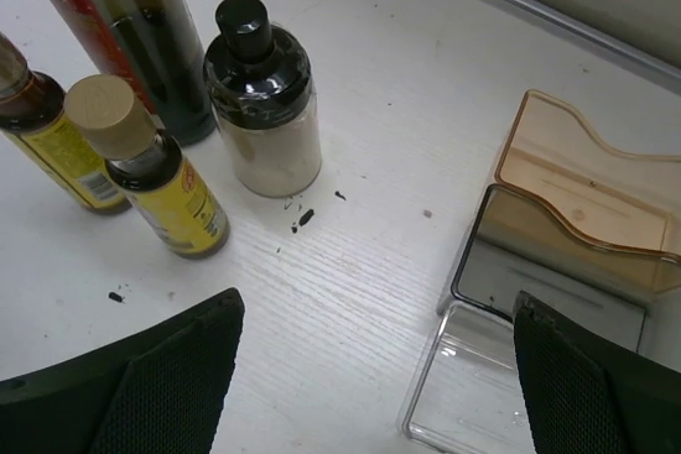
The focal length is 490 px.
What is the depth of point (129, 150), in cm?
21.3
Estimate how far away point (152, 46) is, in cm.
27.2
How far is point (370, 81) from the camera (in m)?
0.40
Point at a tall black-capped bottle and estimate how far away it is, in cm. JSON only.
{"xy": [256, 67], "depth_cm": 25.2}
